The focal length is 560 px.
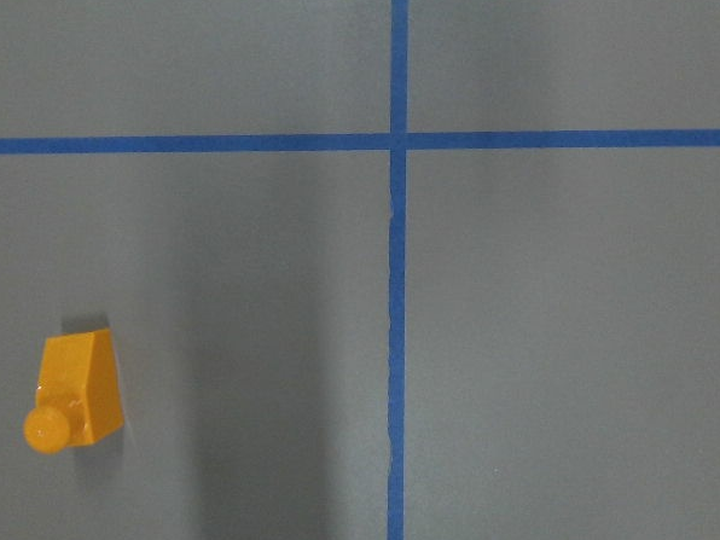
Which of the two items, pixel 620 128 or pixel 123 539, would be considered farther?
pixel 123 539

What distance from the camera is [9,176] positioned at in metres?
0.354

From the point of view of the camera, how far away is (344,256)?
34.3cm

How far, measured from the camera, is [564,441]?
340mm

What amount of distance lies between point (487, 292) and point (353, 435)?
0.397ft

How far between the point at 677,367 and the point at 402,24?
26.3 centimetres

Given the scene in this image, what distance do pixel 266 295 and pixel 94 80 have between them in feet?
0.563

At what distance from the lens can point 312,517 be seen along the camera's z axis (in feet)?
1.153

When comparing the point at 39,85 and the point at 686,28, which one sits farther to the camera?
the point at 39,85

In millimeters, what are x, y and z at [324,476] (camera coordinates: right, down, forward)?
(-22, 130, 350)

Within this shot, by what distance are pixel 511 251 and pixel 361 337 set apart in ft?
0.344

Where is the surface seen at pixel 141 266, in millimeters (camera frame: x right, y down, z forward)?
(-137, -2, 351)

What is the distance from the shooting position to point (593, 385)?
0.338 m

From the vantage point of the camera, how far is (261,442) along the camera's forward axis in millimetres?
351

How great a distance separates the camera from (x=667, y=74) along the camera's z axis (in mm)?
327

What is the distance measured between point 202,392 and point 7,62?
9.51 inches

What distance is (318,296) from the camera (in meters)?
0.345

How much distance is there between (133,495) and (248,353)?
0.395ft

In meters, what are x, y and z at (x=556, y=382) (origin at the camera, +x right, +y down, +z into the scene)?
(0.119, 0.068, 0.339)

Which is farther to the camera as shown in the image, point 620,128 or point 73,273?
point 73,273

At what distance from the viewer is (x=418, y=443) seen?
34.5cm
